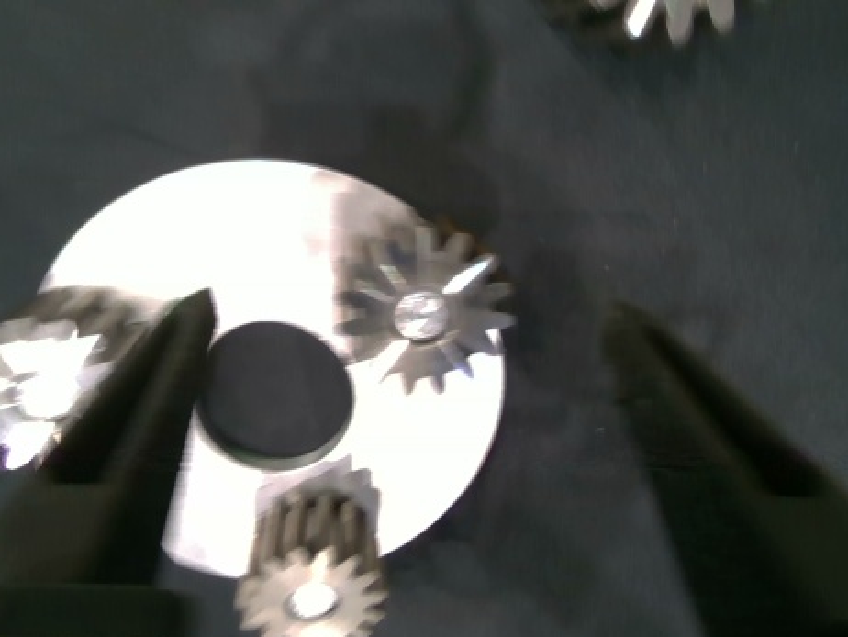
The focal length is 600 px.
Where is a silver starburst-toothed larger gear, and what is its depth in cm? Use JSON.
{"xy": [312, 595], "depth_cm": 17.1}
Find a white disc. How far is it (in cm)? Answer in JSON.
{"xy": [246, 228], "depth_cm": 15.7}
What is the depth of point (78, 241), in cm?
15.6
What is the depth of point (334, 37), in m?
0.147
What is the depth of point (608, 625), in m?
0.225
